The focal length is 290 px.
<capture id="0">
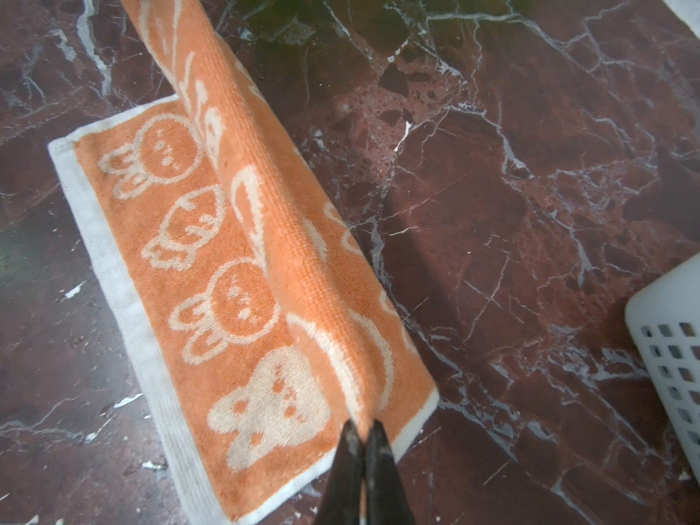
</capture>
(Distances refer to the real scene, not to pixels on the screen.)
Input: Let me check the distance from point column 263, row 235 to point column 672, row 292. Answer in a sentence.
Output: The Euclidean distance from point column 263, row 235 to point column 672, row 292 measures 19.8 cm.
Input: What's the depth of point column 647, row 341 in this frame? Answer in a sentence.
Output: The range from the camera to point column 647, row 341 is 16.3 cm.
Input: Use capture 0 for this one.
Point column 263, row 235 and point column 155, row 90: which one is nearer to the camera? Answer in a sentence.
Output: Looking at point column 263, row 235 and point column 155, row 90, what sits nearer the lens is point column 263, row 235.
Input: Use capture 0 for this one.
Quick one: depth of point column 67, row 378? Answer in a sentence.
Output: Measured from the camera, point column 67, row 378 is 17.5 cm away.
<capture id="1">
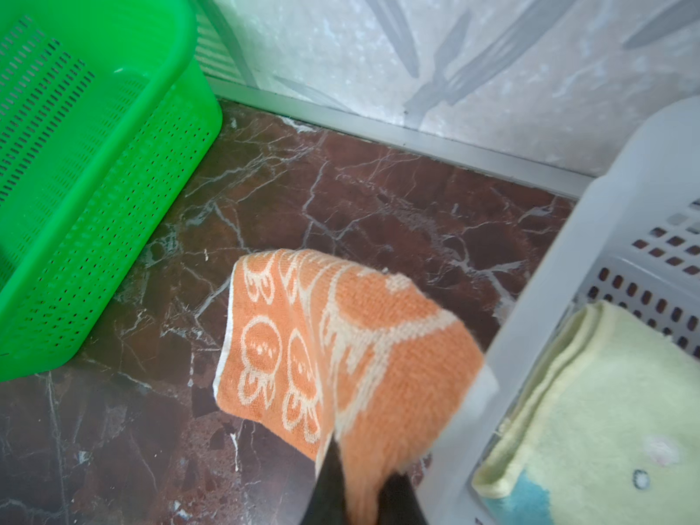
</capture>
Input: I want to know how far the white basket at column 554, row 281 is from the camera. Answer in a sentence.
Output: The distance between the camera and the white basket at column 554, row 281 comes out to 12.9 cm.
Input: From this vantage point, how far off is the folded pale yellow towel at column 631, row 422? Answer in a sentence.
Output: The camera sees the folded pale yellow towel at column 631, row 422 at a depth of 15.8 cm.
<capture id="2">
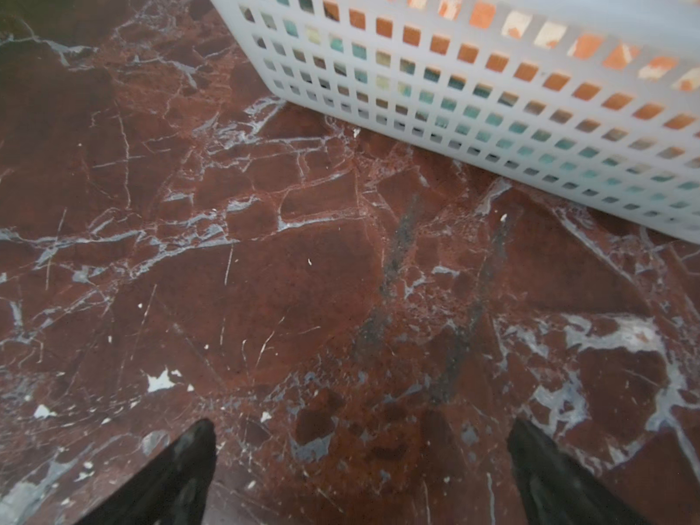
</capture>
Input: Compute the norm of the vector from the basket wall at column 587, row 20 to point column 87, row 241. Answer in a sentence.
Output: The vector from the basket wall at column 587, row 20 to point column 87, row 241 has a length of 22.7 cm.
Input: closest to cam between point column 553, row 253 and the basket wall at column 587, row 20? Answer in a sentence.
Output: Comparing how far point column 553, row 253 and the basket wall at column 587, row 20 are from the camera, the nearer is the basket wall at column 587, row 20.
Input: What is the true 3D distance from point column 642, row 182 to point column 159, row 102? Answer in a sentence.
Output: The 3D distance between point column 642, row 182 and point column 159, row 102 comes to 27.2 cm.
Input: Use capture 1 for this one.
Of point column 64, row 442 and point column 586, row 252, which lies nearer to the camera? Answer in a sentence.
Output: Between point column 64, row 442 and point column 586, row 252, the one closer to the camera is point column 586, row 252.
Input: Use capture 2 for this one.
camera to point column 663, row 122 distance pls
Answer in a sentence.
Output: Point column 663, row 122 has a depth from the camera of 10.0 cm.
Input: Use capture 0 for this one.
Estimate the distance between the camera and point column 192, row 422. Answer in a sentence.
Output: The camera depth at point column 192, row 422 is 16.6 cm.
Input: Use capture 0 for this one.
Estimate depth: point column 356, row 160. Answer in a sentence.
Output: The camera sees point column 356, row 160 at a depth of 21.6 cm.
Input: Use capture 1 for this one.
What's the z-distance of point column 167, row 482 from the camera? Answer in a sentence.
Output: Measured from the camera, point column 167, row 482 is 25.6 cm away.
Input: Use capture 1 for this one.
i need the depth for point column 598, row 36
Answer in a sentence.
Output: Looking through the camera, point column 598, row 36 is about 16.7 cm away.
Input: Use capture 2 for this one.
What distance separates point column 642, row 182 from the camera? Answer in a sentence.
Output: Measured from the camera, point column 642, row 182 is 13.1 cm away.
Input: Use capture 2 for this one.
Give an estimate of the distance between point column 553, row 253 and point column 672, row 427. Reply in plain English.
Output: Straight-line distance, point column 553, row 253 to point column 672, row 427: 9.1 cm.
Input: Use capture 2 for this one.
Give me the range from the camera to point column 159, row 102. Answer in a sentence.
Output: The distance between the lens and point column 159, row 102 is 19.6 cm.
